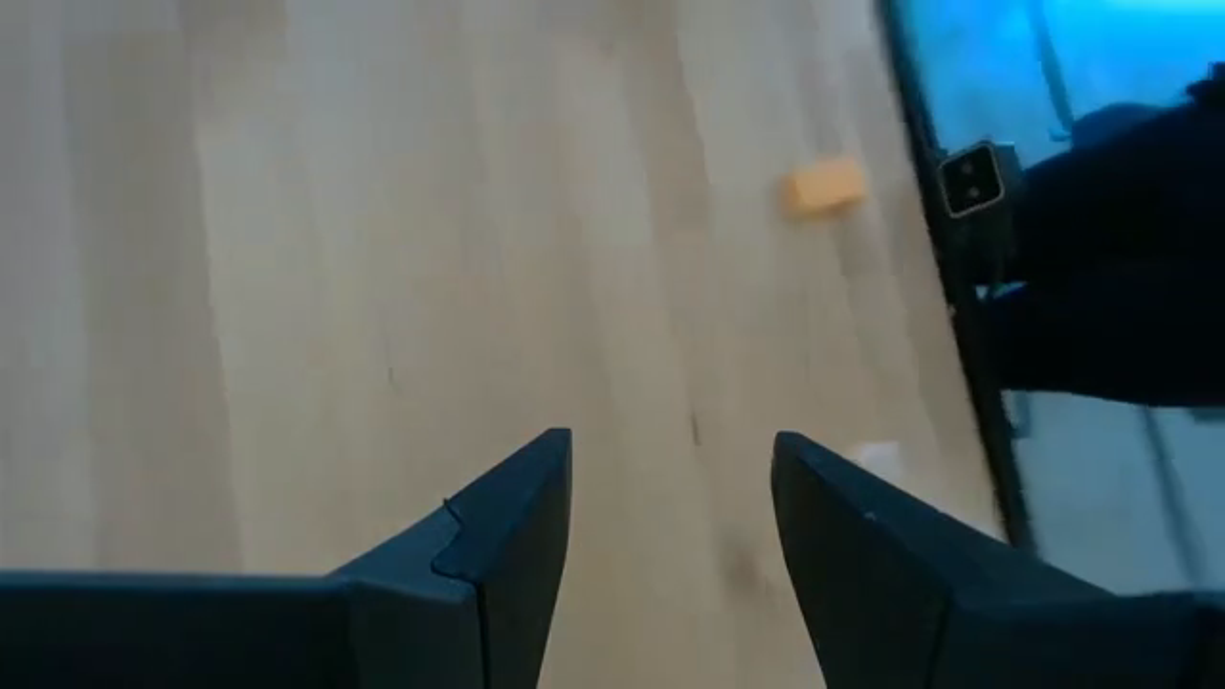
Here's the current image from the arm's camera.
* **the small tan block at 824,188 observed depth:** 0.426m.
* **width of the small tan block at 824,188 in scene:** 0.034m.
